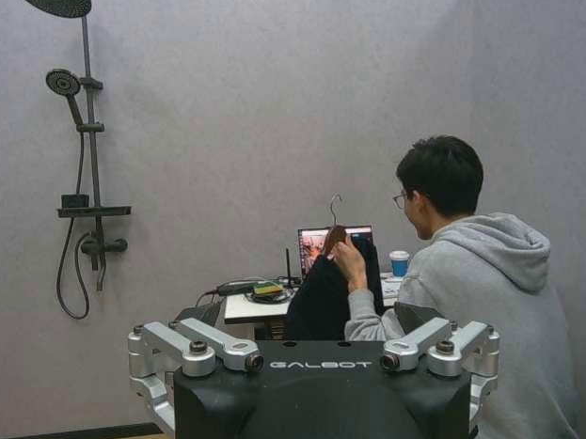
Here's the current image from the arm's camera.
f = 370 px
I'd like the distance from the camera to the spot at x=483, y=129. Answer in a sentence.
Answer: The camera is 5.7 ft from the spot at x=483, y=129.
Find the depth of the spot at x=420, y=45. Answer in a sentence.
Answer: The camera is 5.8 ft from the spot at x=420, y=45.
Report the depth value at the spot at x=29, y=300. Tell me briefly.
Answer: Looks like 5.3 ft.
